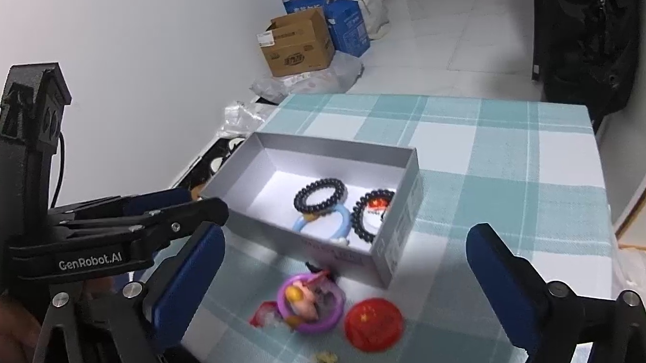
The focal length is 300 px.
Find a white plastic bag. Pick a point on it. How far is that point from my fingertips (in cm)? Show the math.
Where the fingertips would meet: pixel (348, 222), depth ≈ 12.9 cm
White plastic bag: pixel (345, 67), depth ≈ 124.9 cm
Ahead = object depth − fingertip depth = 124.9 − 12.9 = 112.0 cm
Right of the fingertips ≈ -0.2 cm
Down from the fingertips ≈ -34.5 cm
Total distance = √(ahead² + right² + down²) = √(112.0² + (-0.2)² + (-34.5)²) = 117.2 cm
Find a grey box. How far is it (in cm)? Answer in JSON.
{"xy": [265, 172], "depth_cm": 33.5}
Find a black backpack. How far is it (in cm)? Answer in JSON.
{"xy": [577, 31], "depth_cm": 32.6}
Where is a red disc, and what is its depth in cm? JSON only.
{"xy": [375, 321], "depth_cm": 18.4}
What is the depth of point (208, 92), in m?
1.087
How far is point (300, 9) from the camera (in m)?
1.322
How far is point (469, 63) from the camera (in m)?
1.199
